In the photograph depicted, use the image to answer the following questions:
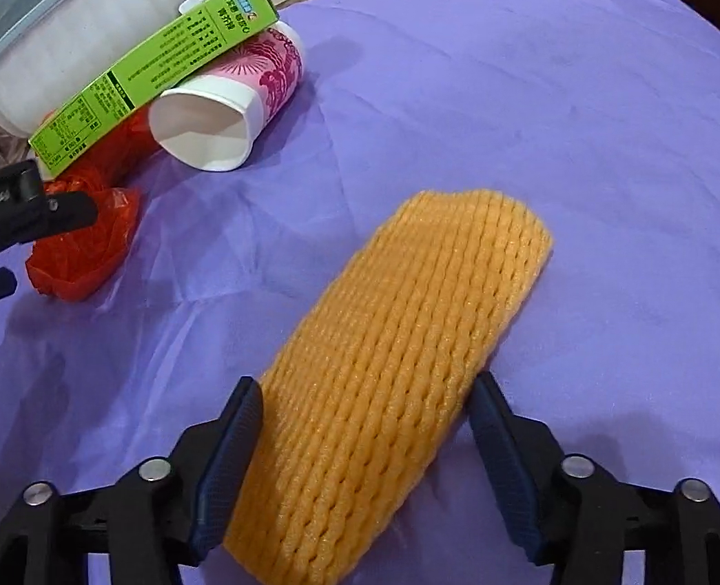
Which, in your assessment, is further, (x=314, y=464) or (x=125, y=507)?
(x=314, y=464)

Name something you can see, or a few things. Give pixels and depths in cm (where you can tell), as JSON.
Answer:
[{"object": "flat orange foam net sleeve", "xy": [399, 368]}, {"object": "carton", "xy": [144, 78], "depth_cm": 16.9}]

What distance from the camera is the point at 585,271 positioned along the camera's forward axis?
0.130 metres

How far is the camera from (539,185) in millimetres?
153

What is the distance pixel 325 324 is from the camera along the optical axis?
0.131 meters

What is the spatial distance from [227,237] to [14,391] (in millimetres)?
164

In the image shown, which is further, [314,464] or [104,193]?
[104,193]

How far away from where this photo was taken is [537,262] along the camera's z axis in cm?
12.7

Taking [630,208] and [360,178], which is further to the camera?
[360,178]

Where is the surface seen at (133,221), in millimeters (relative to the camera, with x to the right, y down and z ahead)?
(-126, -39, 212)

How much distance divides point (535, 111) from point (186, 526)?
0.201 meters

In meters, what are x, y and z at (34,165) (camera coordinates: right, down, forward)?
(-0.112, -0.042, 0.110)

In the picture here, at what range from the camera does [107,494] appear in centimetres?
7.0

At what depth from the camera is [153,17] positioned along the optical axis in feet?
1.570

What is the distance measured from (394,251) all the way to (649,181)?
0.358 ft

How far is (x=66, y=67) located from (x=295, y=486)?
658mm

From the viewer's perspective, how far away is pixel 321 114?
0.707 ft

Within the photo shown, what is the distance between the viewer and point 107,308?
188 mm
